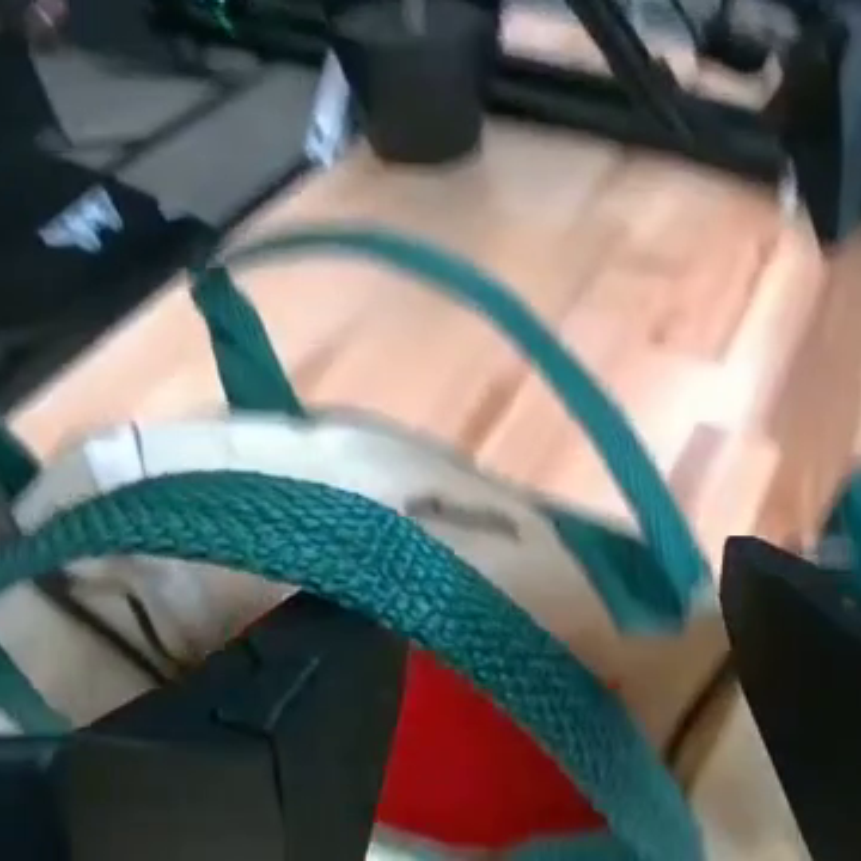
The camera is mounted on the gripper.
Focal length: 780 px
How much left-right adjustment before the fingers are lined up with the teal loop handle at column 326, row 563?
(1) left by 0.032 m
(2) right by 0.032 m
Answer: 1
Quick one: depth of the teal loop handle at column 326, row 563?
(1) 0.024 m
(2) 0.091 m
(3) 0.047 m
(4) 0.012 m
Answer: 2
